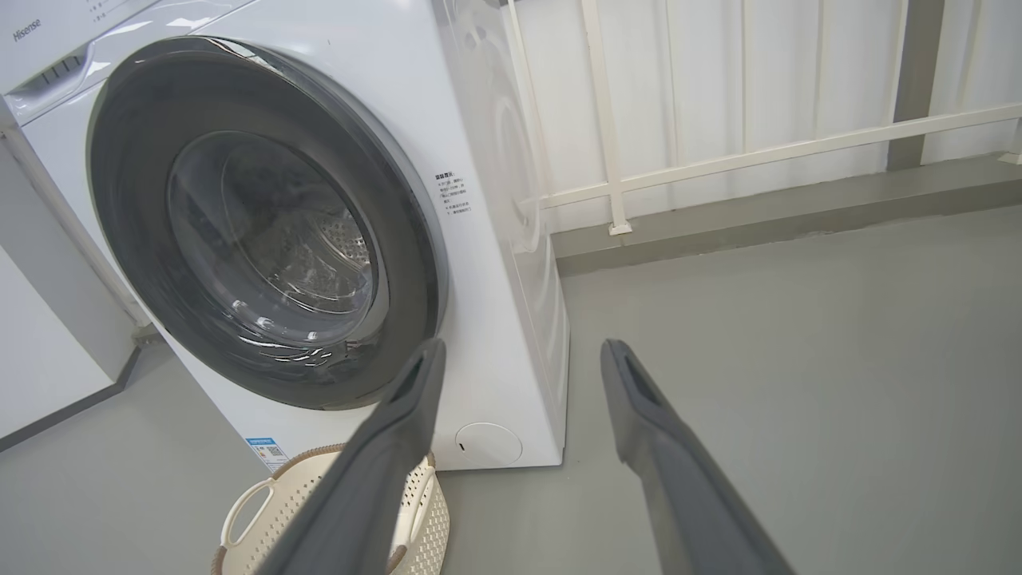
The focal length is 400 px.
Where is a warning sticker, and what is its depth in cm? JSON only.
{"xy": [449, 182], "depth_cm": 41.6}
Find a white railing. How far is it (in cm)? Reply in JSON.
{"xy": [942, 122], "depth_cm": 95.7}
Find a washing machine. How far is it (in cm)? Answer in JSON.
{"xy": [278, 140], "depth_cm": 41.6}
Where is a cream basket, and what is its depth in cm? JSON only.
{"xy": [417, 548], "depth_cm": 45.4}
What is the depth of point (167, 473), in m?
0.862
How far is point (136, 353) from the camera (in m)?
1.544
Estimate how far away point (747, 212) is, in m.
1.136
